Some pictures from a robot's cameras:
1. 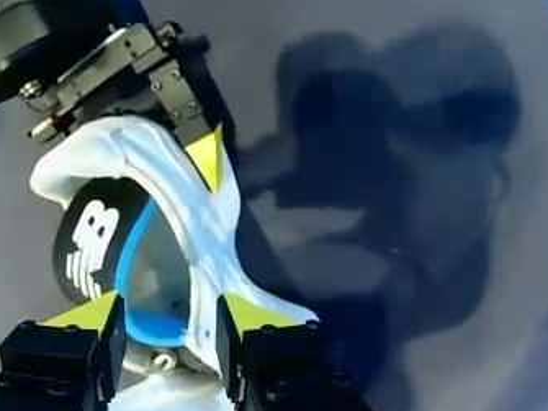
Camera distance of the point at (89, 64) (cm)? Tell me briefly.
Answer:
Maybe 16.5 cm.
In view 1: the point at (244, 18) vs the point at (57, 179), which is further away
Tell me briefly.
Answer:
Farther: the point at (244, 18)
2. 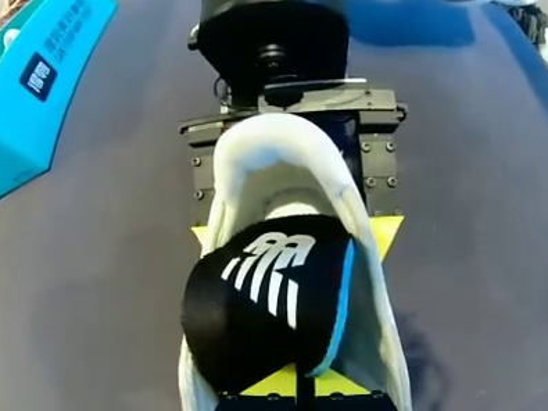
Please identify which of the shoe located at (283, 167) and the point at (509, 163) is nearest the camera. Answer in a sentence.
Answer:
The shoe located at (283, 167) is closer.
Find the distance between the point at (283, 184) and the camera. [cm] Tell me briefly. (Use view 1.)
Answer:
Estimated at 24.4 cm.
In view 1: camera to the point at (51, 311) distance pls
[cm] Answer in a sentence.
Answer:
It's about 31.3 cm away.
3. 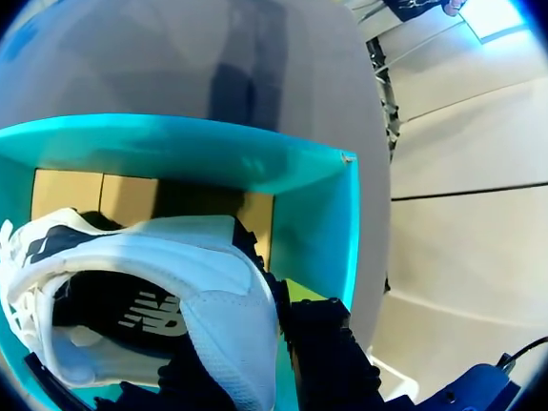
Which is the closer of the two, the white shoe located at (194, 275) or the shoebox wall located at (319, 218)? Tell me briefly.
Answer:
Looks like the white shoe.
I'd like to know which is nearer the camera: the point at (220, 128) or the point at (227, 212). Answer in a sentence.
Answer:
The point at (220, 128) is the nearer one.
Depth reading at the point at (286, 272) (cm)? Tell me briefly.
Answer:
19.4 cm, roughly.
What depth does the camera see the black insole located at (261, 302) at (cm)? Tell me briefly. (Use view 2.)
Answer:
Approximately 9.6 cm.
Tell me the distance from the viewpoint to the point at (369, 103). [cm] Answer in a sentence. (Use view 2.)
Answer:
It's 14.5 cm away.
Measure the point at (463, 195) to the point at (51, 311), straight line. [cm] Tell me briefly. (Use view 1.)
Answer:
Roughly 40.7 cm in a straight line.
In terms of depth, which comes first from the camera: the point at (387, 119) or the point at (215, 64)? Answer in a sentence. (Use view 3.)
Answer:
The point at (215, 64) is in front.
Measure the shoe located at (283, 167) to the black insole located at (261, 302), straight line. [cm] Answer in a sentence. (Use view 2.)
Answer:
The distance is about 5.1 cm.
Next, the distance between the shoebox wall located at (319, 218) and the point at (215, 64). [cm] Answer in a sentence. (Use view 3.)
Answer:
It's about 25.9 cm.
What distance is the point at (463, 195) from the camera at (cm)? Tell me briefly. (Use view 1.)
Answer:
22.6 cm, roughly.
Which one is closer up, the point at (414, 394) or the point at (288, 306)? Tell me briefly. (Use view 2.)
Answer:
Closer: the point at (288, 306)
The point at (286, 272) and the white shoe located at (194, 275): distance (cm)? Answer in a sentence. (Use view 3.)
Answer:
I'd say 13.5 cm.
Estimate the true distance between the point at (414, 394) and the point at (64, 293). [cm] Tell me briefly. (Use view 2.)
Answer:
31.9 cm or so.
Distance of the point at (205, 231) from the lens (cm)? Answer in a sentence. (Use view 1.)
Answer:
The camera is 18.1 cm from the point at (205, 231).
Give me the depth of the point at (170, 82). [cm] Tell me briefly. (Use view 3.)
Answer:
Approximately 20.9 cm.
